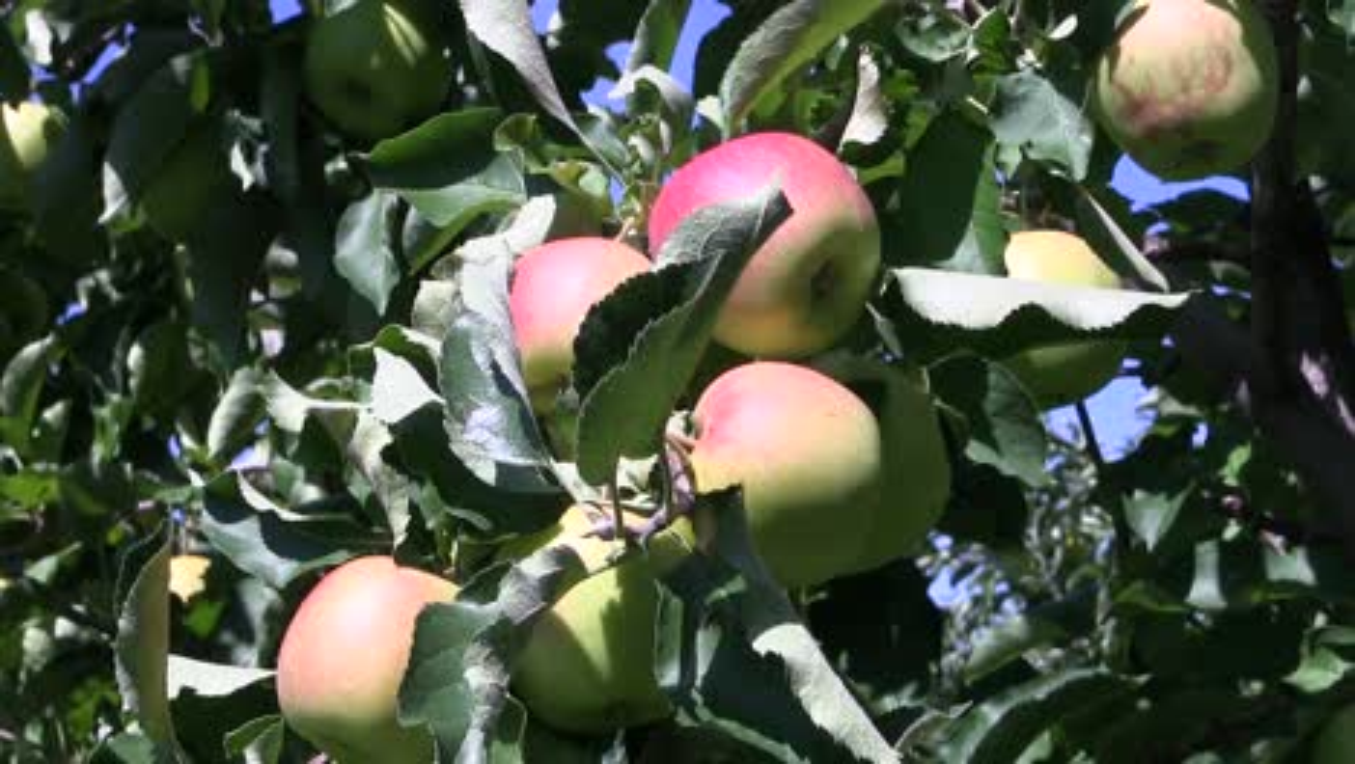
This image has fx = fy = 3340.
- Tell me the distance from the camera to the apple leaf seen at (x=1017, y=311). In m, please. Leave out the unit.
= 1.10
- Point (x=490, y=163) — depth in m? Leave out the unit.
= 1.25
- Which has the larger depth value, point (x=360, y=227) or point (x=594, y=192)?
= point (x=360, y=227)
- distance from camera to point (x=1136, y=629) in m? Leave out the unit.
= 1.38
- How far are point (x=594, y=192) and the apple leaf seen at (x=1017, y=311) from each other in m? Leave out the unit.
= 0.19
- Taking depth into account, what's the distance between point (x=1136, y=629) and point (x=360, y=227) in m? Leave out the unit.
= 0.37
